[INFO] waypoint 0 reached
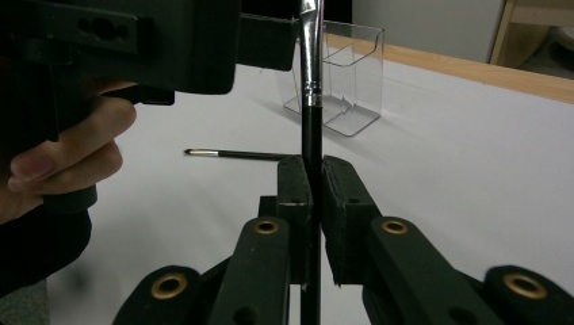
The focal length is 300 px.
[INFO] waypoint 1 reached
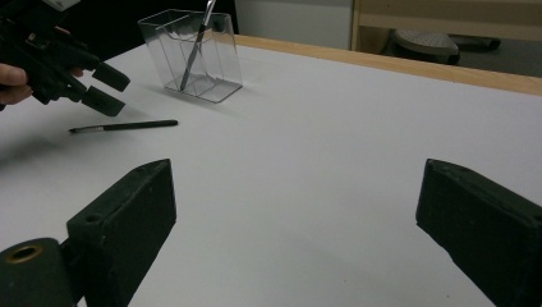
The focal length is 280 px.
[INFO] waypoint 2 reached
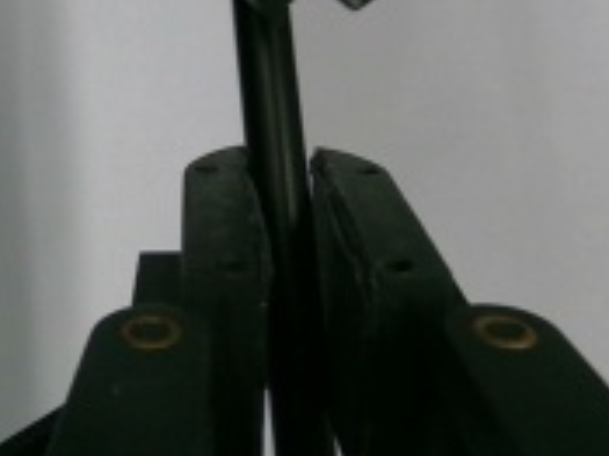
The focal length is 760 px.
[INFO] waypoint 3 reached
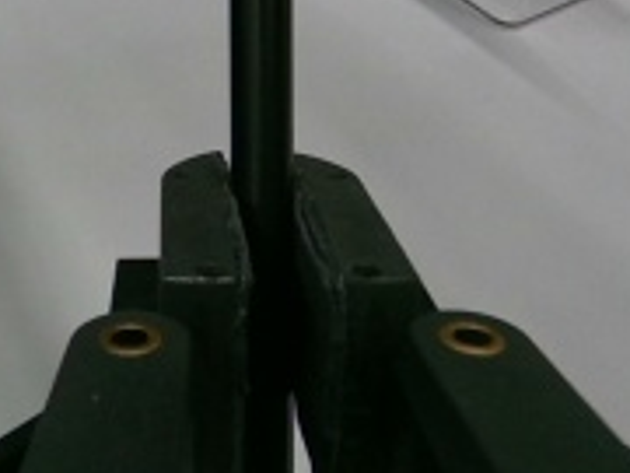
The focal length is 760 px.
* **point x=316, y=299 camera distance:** 8 cm
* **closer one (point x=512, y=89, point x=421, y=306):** point x=421, y=306
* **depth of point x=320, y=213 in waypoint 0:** 9 cm
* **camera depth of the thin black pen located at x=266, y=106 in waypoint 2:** 9 cm
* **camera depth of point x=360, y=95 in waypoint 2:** 21 cm
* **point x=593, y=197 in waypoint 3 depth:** 25 cm
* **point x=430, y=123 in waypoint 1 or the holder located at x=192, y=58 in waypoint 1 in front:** point x=430, y=123 in waypoint 1
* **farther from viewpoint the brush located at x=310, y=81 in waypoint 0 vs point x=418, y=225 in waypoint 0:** point x=418, y=225 in waypoint 0
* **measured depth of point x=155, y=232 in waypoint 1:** 8 cm
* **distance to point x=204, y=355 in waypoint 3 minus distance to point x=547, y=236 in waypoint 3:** -17 cm
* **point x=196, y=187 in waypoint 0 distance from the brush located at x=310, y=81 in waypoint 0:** 26 cm
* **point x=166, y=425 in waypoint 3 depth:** 6 cm
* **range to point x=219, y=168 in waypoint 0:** 33 cm
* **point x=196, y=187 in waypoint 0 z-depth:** 32 cm
